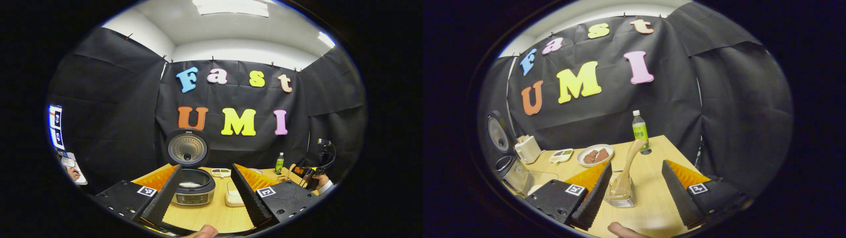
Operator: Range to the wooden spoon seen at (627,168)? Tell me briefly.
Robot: The depth is 21.1 centimeters.
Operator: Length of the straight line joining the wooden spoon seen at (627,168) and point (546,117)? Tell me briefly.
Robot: The distance is about 81.0 centimeters.
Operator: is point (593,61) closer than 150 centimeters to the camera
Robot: Yes.
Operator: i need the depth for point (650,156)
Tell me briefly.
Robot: Point (650,156) sits about 43.5 centimeters away.
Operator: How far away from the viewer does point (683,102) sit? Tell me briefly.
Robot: Maybe 71.6 centimeters.
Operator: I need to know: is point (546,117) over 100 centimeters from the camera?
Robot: No.
